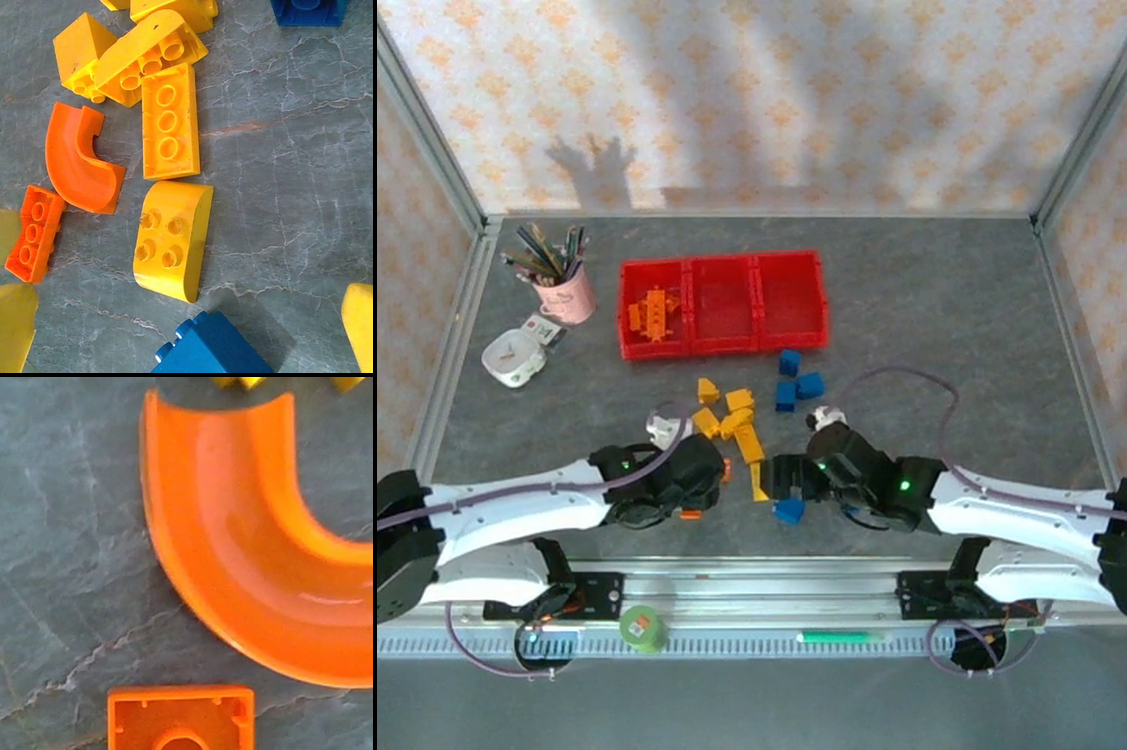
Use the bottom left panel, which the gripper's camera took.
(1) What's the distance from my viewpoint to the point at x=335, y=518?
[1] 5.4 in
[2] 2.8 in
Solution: 1
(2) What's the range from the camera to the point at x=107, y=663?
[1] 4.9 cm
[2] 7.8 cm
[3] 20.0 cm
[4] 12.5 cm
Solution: 4
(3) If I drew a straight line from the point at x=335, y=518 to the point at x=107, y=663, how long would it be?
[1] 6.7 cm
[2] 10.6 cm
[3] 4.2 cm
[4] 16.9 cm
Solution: 1
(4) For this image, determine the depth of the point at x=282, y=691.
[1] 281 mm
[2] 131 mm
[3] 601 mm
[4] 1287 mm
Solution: 2
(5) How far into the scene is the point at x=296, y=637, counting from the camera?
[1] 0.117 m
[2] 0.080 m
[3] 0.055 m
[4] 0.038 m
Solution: 1
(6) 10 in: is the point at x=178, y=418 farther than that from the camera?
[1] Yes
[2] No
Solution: 2
